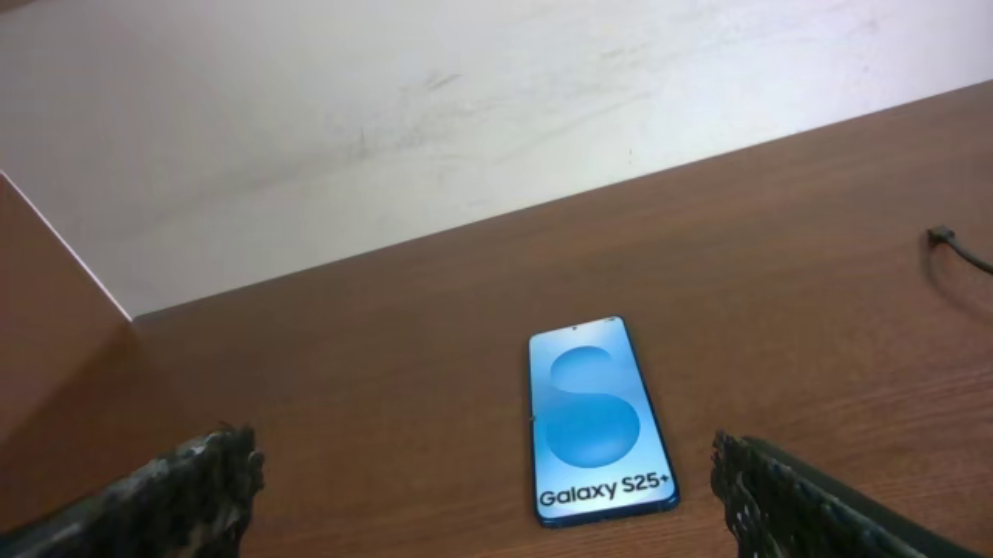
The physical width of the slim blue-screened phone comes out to 73 millimeters.
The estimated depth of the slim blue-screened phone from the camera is 271 millimeters.
